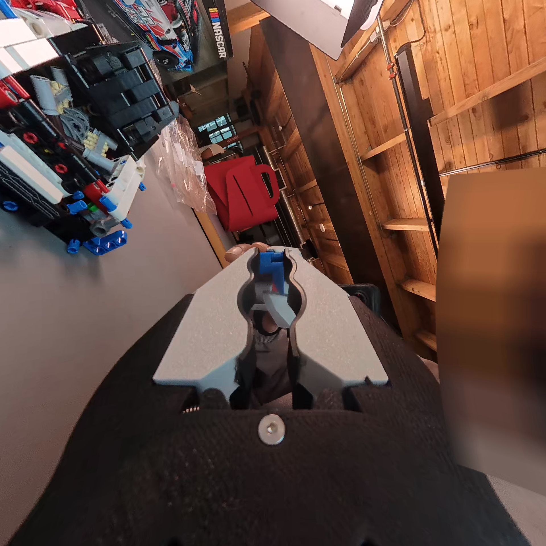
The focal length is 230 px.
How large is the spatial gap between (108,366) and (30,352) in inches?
1.54

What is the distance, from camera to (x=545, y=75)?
1.831m

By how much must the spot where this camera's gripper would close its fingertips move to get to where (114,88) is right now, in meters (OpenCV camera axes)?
(-0.106, -0.109, 0.000)

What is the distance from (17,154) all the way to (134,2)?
53.0 centimetres

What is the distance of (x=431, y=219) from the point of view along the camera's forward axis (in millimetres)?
2952

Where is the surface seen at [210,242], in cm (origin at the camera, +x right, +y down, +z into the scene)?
(-18.4, -9.0, 67.3)

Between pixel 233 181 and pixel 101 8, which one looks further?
pixel 233 181

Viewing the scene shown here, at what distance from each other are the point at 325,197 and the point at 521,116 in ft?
9.616

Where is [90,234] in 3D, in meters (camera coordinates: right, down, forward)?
(-0.112, -0.023, 0.140)

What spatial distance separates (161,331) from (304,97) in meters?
5.186

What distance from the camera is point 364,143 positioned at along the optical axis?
3.996 meters

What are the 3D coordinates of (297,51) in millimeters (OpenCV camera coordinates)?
(399, -3677, 3804)

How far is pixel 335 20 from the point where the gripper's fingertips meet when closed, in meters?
0.590

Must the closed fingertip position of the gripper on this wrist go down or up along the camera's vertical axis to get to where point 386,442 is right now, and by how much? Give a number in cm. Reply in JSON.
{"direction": "down", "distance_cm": 5.0}

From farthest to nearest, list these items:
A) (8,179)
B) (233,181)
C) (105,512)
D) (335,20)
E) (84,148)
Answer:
(233,181)
(335,20)
(84,148)
(8,179)
(105,512)

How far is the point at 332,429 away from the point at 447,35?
3710mm

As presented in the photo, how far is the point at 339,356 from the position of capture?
0.233 feet

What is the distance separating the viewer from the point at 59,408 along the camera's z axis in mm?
93

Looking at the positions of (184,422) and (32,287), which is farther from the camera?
(32,287)

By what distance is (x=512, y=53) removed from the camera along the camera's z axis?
1.932 metres

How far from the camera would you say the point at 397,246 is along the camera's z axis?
4384 mm

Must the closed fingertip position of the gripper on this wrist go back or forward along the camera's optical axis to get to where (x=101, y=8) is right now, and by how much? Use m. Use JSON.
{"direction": "forward", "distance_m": 0.232}

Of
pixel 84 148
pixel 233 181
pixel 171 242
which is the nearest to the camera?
pixel 84 148

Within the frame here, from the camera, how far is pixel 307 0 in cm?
46.1

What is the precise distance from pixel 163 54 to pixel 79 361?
25.29 inches

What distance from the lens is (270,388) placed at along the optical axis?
423mm

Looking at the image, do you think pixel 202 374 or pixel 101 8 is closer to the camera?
pixel 202 374
